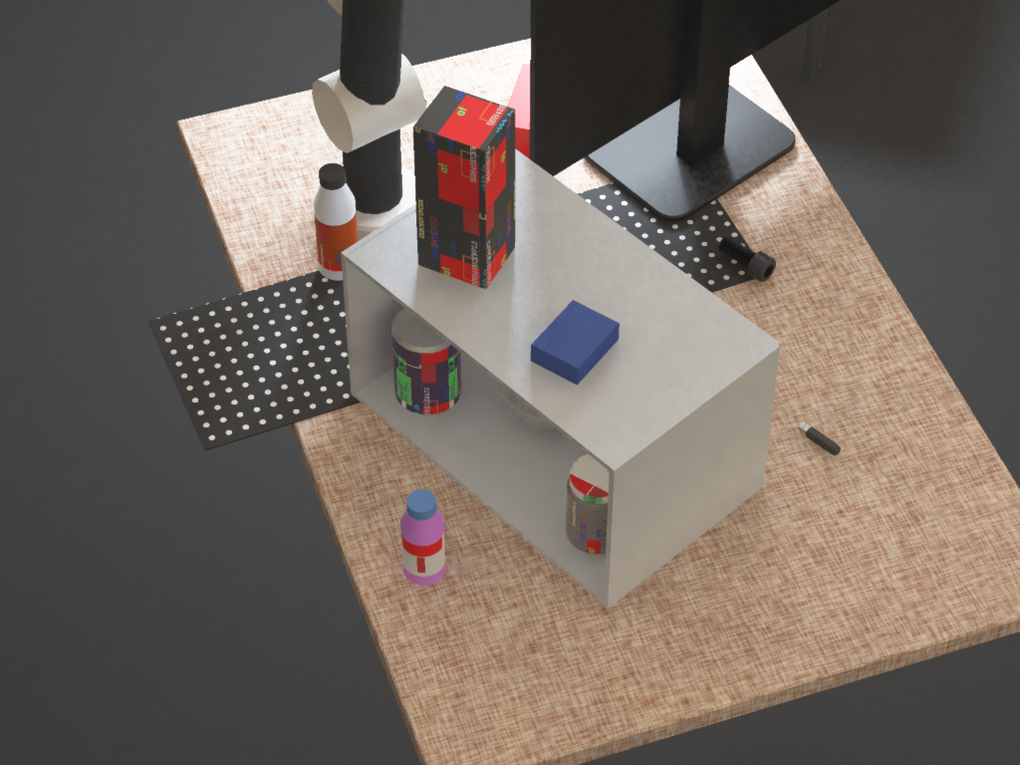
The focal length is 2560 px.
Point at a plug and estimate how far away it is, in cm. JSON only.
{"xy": [820, 438], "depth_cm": 277.8}
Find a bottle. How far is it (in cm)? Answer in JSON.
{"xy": [422, 539], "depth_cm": 260.4}
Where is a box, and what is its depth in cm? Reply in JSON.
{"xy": [465, 186], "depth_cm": 253.0}
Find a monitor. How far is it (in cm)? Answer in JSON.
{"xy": [655, 94], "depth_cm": 296.0}
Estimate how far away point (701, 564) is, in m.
2.681
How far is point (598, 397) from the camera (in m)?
2.532
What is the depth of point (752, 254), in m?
2.939
